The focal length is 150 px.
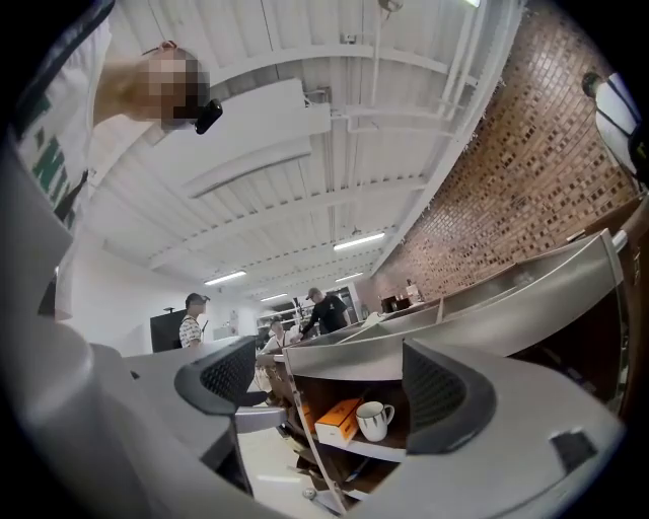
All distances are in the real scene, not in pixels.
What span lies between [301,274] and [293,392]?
4340mm

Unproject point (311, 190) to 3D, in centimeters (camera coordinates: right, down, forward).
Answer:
(-20.6, -107.7, 221.7)

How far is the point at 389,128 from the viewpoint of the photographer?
1.194 metres

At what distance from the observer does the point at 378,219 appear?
3501 mm

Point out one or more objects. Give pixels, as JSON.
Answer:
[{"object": "orange box", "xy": [341, 419]}, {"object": "white cup", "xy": [373, 419]}]

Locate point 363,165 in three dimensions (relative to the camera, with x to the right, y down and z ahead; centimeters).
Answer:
(55.6, -138.0, 199.2)

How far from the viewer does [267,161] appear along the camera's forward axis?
1281 millimetres

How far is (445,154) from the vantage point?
165.9 cm

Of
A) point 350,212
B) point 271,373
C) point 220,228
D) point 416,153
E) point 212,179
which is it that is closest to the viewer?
point 271,373

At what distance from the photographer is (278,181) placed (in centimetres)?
191.5

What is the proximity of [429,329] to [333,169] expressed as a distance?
87.89 inches

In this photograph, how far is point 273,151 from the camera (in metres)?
1.241

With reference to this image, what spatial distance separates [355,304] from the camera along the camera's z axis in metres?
4.729

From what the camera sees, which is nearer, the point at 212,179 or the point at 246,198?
the point at 212,179

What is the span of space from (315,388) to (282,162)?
69.73 inches

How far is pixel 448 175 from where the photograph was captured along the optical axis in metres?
1.815

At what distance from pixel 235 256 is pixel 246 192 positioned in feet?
6.576

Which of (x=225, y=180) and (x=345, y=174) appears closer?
(x=225, y=180)
